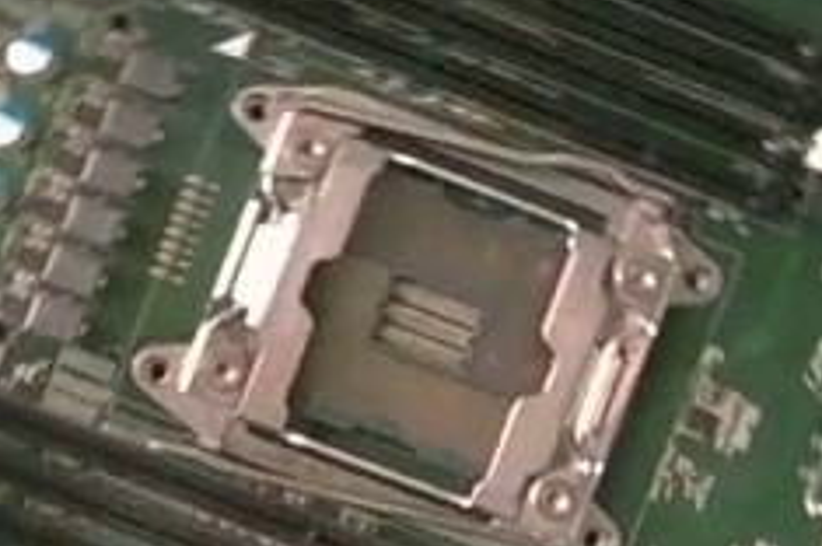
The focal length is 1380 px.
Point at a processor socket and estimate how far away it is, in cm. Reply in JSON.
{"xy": [435, 316], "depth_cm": 27.6}
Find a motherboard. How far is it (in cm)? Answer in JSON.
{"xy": [351, 327], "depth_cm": 27.4}
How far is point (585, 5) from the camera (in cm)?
27.4
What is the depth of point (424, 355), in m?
0.276
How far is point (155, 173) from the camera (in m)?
0.277
